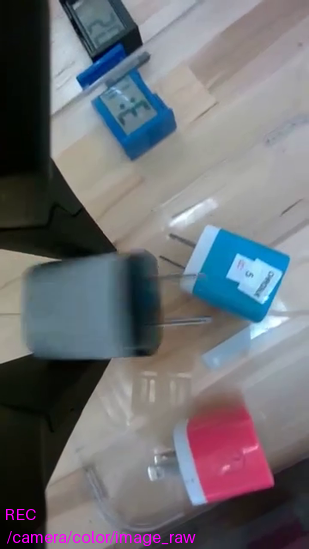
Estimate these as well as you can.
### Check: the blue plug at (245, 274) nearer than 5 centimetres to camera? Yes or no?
No

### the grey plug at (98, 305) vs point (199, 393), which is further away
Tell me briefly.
Point (199, 393) is more distant.

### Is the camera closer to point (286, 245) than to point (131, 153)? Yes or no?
Yes

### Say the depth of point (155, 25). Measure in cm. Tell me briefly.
Somewhere near 18.8 centimetres.

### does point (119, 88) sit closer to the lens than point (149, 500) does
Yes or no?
No

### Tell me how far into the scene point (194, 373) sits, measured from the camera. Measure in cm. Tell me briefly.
Depth: 14.8 centimetres.

